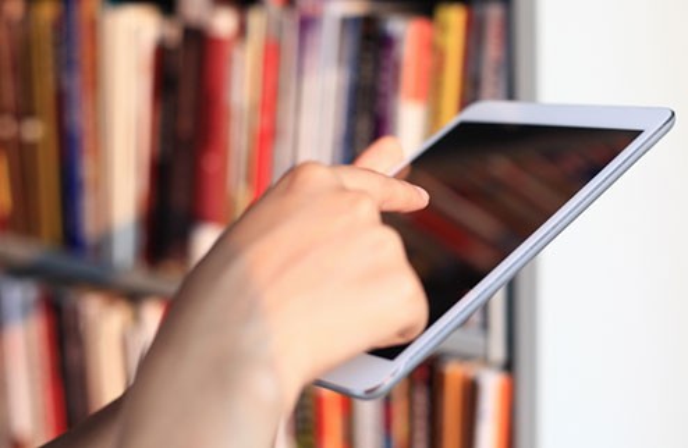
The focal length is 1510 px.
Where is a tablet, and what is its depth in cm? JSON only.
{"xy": [497, 208], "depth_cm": 77.0}
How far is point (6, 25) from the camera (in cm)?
141.7
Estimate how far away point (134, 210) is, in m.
1.31
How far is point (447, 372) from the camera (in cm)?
104.7
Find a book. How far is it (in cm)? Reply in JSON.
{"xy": [213, 132], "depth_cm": 122.3}
